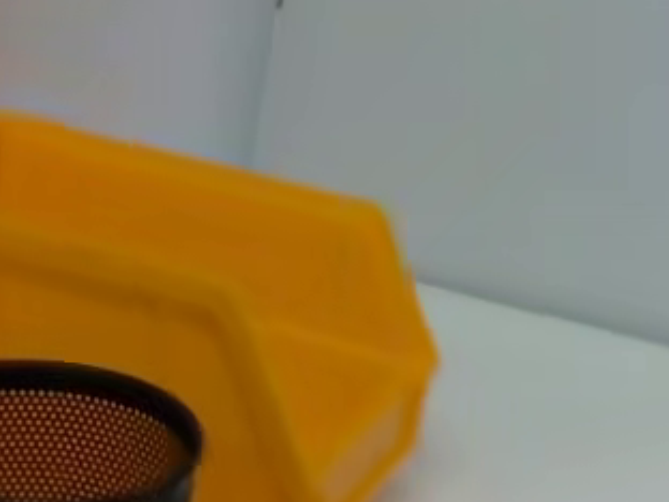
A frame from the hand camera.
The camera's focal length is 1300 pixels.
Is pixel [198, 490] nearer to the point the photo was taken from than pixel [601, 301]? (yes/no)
Yes.

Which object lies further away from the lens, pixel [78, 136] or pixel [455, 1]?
pixel [455, 1]

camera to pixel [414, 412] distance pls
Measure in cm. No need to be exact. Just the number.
52

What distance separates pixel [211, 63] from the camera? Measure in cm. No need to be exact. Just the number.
79

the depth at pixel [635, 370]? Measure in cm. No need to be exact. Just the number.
74

